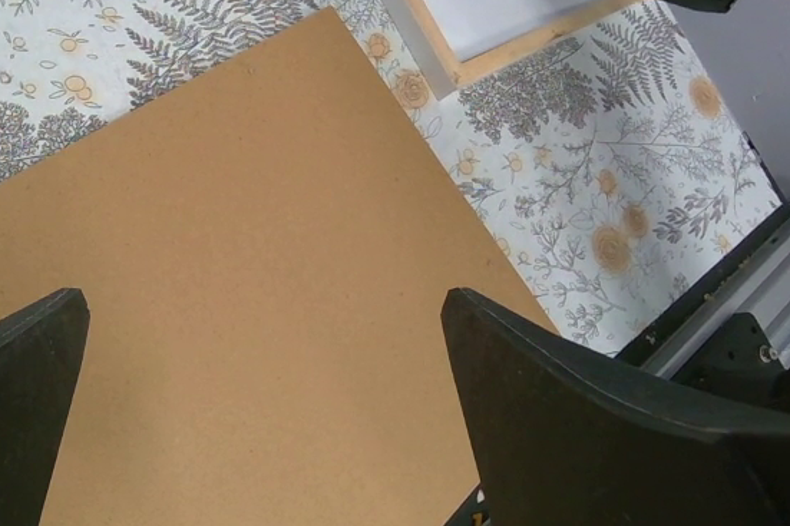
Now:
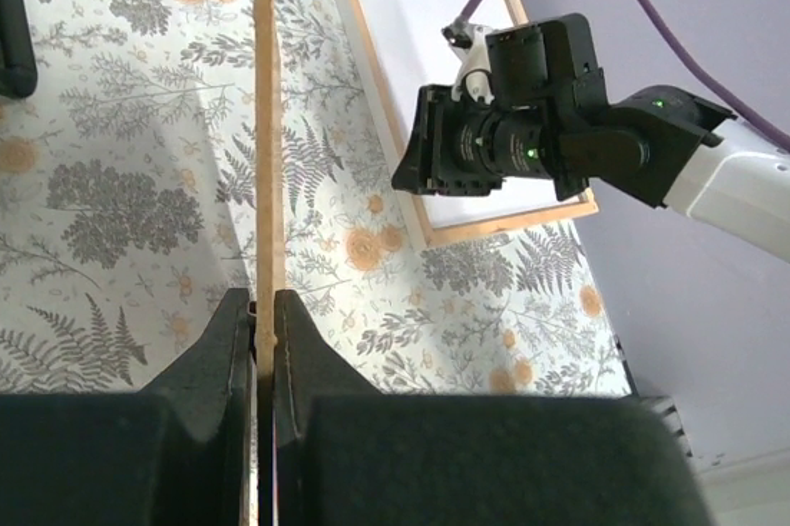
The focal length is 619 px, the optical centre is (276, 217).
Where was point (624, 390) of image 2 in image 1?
[772, 203]
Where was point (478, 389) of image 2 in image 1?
[580, 263]
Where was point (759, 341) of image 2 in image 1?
out of view
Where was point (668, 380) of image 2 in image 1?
out of view
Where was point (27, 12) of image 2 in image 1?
out of view
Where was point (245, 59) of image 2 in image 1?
out of view
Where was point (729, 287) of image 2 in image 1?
out of view
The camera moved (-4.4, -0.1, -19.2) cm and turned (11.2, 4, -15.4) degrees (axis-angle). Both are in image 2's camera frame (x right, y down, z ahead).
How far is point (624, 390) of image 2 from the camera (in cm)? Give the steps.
In image 1: (772, 203)
Lens distortion: small
Without the rotation = (772, 203) rotated by (-11.2, -4, 15.4) degrees = (691, 447)
Shift in x = 691 - 624 = 67 px
Pixels from centre = 691 - 276 = 415 px
Depth = (focal length · move right - pixels from centre · move ahead) / shift = (619 · (-4.4) - 415 · (-19.2)) / 67 = (-2723.6 - (-7968)) / 67 = 5244.4 / 67 = 78.3 cm
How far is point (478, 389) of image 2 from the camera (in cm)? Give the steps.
In image 1: (580, 263)
Lens distortion: small
Without the rotation = (580, 263) rotated by (-11.2, -4, 15.4) degrees = (502, 459)
Shift in y = 459 - 389 = 70 px
Pixels from centre = 459 - 217 = 242 px
Depth = (focal length · move down - pixels from centre · move ahead) / shift = (619 · (-0.1) - 242 · (-19.2)) / 70 = (-61.9 - (-4646.4)) / 70 = 4584.5 / 70 = 65.5 cm
